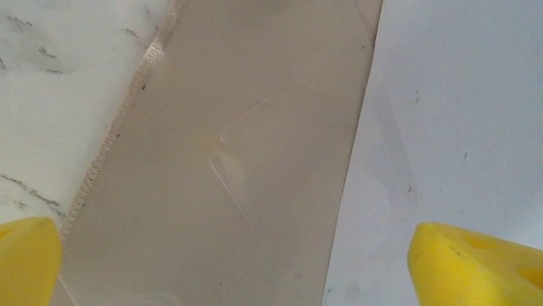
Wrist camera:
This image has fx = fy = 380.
**Question:** If the gripper moves left in the camera's view, relative to the files @ [465, 65] is it heading away from it or toward it?
(A) away from it
(B) toward it
**Answer:** A

**Question:** After the folder @ [242, 133] and the files @ [465, 65] trade places, the files @ [465, 65] ends up on which side of where it started in the image, right or left?
(A) left
(B) right
**Answer:** A

